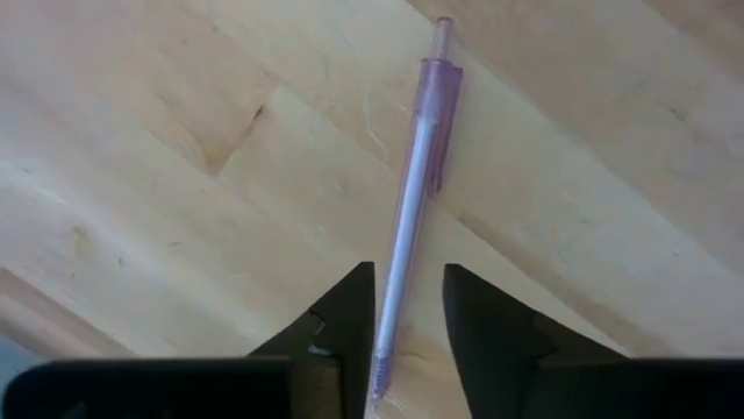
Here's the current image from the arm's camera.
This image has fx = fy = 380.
- How far ahead of your fingertips is the purple pen, counting only the way the gripper faces?
[A] 209 millimetres
[B] 22 millimetres
[C] 98 millimetres
[D] 46 millimetres
- D
- How far should you strafe to line up with the purple pen (mm)? A rough figure will do.
- Right 13 millimetres.
- In the tool frame, what's the up-or-down component of the offset to the purple pen from the tool axis?
[A] down 55 millimetres
[B] up 55 millimetres
- B
